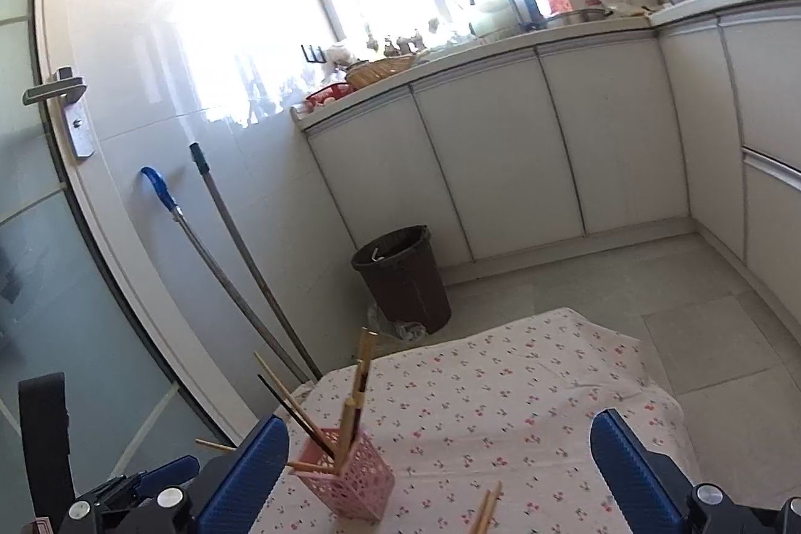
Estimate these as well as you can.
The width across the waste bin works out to 213 millimeters.
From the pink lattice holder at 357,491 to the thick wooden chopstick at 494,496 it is 150 millimeters.
